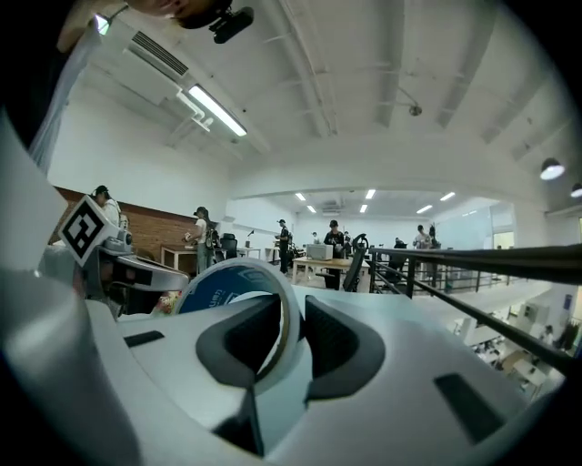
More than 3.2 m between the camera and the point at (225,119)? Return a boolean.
False
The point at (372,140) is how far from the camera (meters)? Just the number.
2.35
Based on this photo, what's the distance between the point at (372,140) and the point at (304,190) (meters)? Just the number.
1.84
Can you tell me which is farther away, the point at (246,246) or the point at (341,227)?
point at (341,227)
